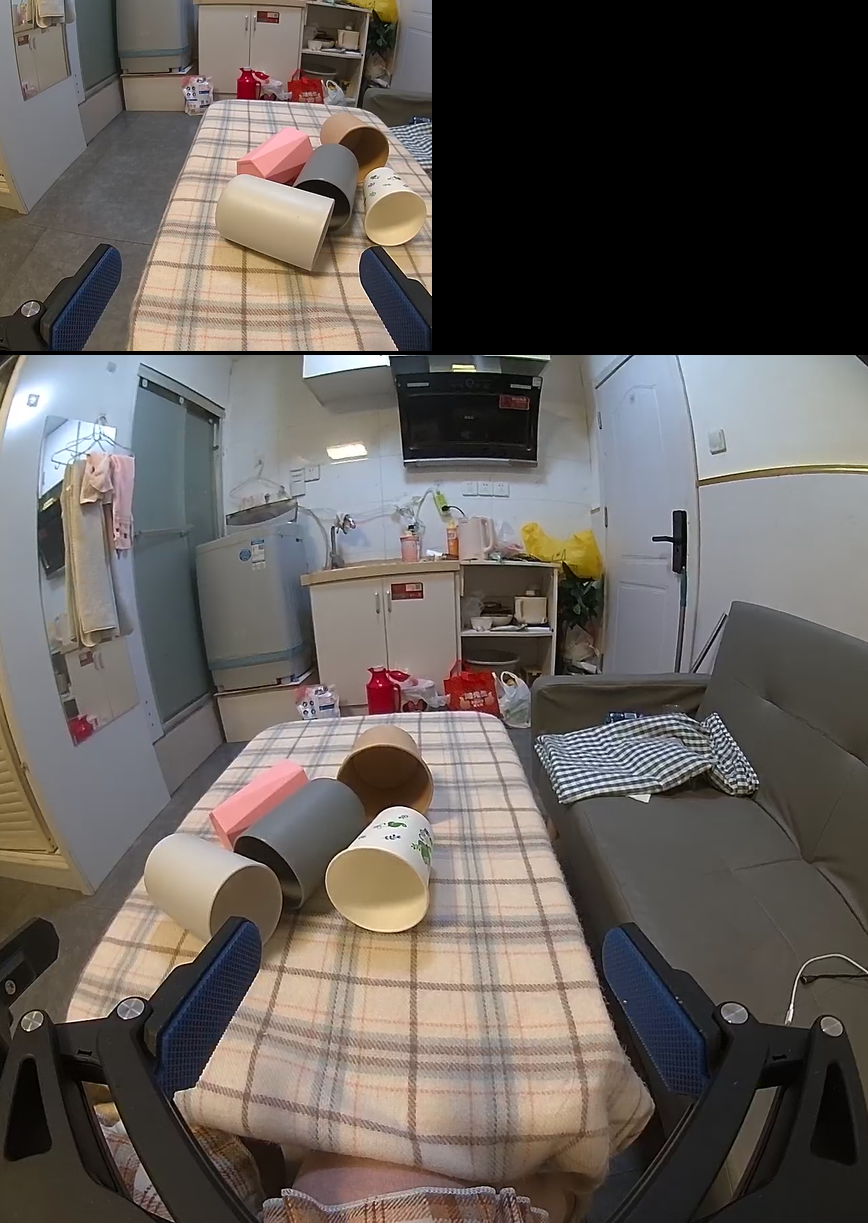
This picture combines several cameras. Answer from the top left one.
If I'm looking through this camera, how far away is the plaid blanket at [250, 313]? Answer: 0.22 metres
Depth check: is the point at [124, 30] in front of the point at [390, 105] from the camera's point of view? Answer: Nope
How far does the plaid blanket at [250, 313] sit from the point at [165, 134]? Answer: 1.56 metres
I want to know how far the point at [111, 158] is from the camera. Answer: 1.48 metres
Is the point at [228, 205] or is the point at [242, 165] the farther one from the camera? Answer: The point at [242, 165]
Please report the distance between the lens and the point at [78, 65]. Answer: 1.43 metres
